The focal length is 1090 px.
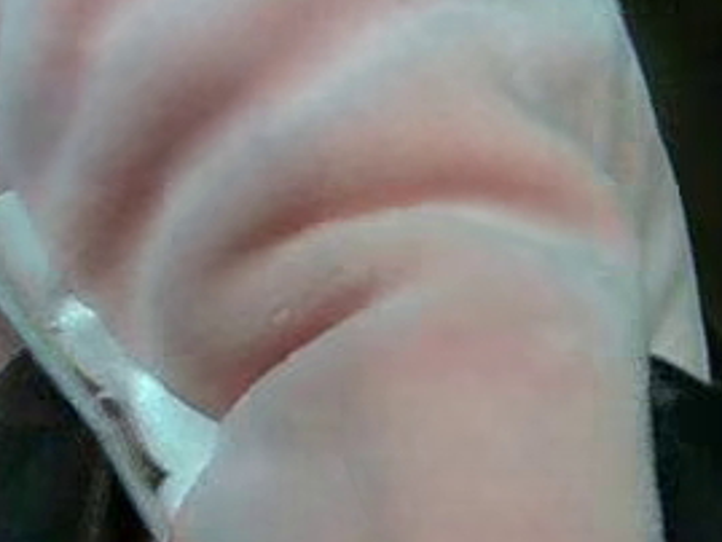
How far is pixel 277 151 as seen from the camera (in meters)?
0.080

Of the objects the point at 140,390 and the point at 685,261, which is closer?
the point at 140,390

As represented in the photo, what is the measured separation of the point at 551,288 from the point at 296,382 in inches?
0.71

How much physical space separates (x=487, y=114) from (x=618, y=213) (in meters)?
0.012

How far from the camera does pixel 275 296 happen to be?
0.261 ft

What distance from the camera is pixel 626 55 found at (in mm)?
99

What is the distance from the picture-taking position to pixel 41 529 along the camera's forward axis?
6.9 centimetres

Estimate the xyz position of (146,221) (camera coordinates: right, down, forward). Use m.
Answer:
(-0.017, -0.004, 0.085)

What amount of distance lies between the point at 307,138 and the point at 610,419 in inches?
1.13

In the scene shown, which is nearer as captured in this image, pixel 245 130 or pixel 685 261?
pixel 245 130

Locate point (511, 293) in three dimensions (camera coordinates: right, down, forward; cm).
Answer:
(1.0, 0.2, 7.3)

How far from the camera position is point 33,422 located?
0.255ft

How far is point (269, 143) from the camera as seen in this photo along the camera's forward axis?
0.081 metres

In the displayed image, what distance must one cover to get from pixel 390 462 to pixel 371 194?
21 mm

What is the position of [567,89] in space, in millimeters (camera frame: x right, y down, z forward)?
(16, -14, 89)

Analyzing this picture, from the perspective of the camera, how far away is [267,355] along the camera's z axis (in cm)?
8.0

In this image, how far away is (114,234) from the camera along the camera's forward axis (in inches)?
3.40

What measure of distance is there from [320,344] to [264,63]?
2.3 cm

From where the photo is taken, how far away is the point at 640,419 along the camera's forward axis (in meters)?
0.071
